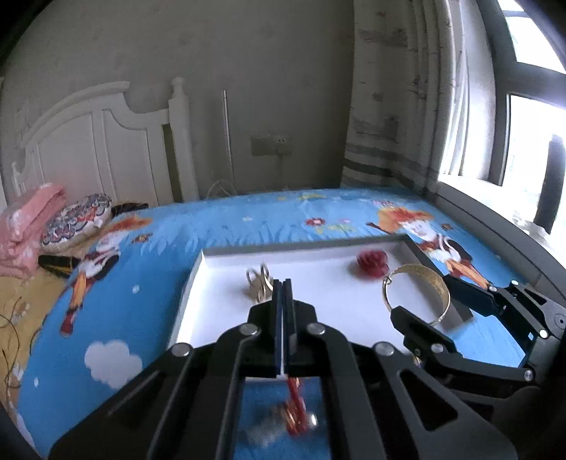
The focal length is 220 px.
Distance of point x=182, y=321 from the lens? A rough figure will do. 18 centimetres, roughly.
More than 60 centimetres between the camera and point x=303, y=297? No
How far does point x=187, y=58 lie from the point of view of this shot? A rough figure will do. Roughly 64 centimetres.
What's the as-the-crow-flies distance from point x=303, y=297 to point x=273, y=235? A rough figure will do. That's roughly 15 centimetres.
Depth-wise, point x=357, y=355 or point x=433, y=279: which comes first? Point x=357, y=355 is in front.
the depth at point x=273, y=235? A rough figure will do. Looks like 36 centimetres.
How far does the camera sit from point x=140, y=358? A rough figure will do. 16 centimetres.
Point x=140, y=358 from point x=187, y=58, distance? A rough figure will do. About 103 centimetres, straight-line.
